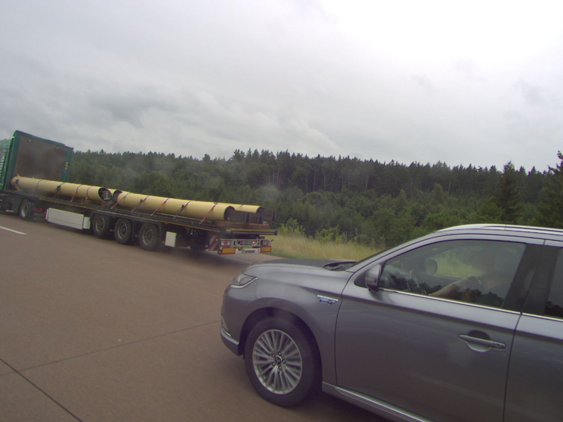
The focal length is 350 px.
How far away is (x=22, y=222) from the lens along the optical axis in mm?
14734

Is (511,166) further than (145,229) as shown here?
Yes

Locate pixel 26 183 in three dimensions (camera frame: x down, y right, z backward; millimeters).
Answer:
(-1168, -11190, -15824)

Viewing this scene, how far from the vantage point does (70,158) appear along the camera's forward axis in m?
17.8

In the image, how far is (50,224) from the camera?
14.7m

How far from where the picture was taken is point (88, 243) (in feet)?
36.4

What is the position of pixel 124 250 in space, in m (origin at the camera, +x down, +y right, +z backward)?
(1.14, -4.66, -10.51)

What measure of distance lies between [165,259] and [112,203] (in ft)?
13.6

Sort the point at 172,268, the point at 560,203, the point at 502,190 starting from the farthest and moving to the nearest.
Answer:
1. the point at 502,190
2. the point at 560,203
3. the point at 172,268

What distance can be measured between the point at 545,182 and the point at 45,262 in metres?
42.6

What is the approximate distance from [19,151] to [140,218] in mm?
9566

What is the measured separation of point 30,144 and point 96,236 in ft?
21.5

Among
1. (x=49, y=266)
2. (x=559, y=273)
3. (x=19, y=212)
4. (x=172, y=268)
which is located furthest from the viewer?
(x=19, y=212)

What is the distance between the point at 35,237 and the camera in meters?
10.9

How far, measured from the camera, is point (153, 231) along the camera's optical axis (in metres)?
10.9

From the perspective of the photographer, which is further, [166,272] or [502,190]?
[502,190]

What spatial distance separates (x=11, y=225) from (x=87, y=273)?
8.72 m

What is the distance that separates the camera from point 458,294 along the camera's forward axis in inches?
107

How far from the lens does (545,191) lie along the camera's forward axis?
34.9 m

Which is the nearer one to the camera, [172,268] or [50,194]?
[172,268]

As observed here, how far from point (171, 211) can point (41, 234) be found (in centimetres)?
446

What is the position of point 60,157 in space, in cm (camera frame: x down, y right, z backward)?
(-247, -1069, -1740)

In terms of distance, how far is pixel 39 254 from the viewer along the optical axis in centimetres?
834
